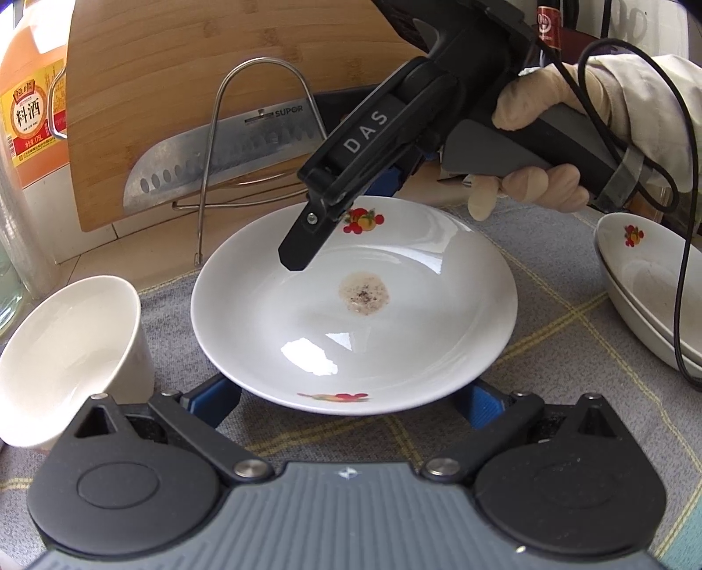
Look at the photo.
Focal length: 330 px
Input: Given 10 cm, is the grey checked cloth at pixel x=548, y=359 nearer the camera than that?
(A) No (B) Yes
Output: (A)
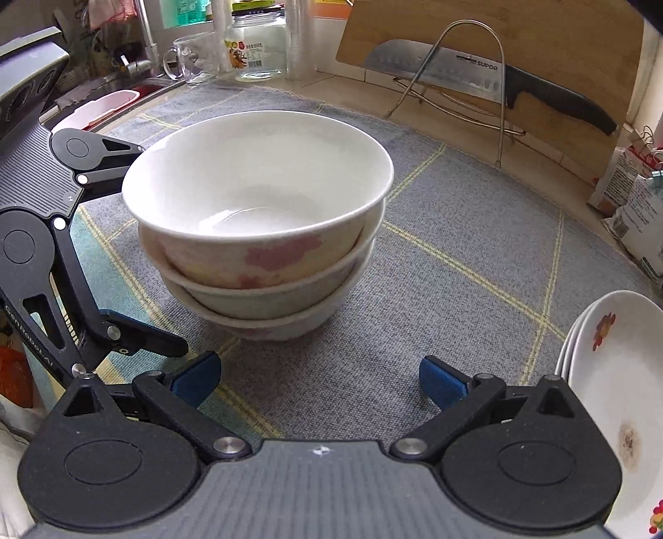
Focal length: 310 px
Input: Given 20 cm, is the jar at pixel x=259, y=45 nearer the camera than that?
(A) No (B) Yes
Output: (A)
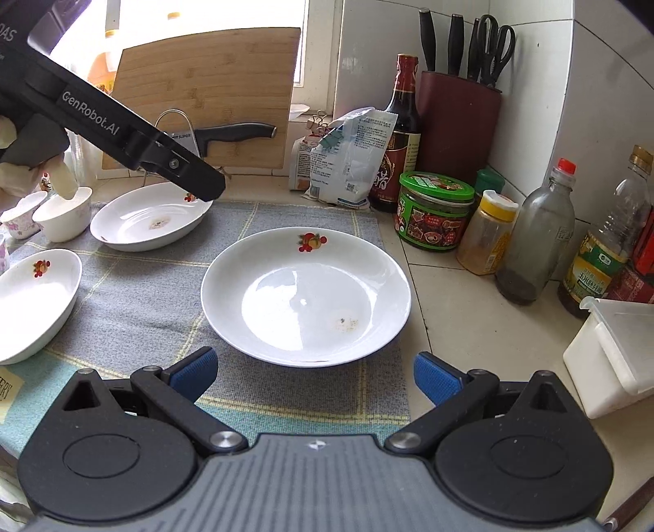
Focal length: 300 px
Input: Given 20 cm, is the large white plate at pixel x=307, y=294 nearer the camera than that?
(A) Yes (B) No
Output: (B)
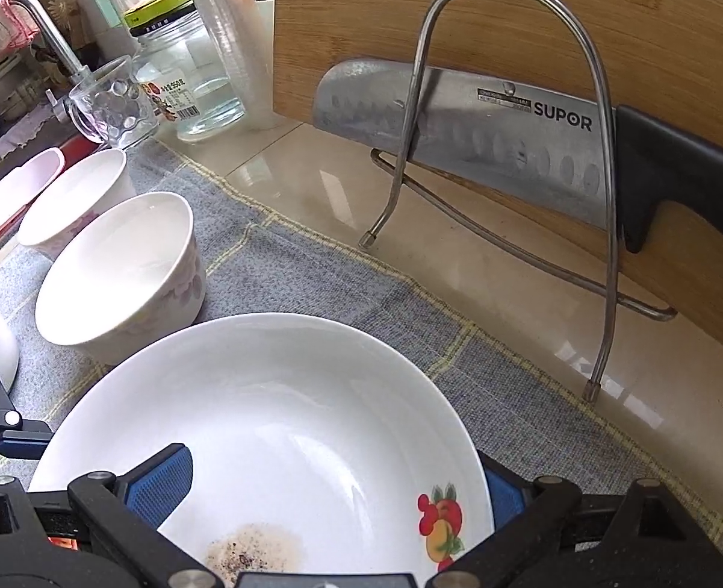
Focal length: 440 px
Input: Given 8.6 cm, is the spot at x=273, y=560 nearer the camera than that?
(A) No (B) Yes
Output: (A)
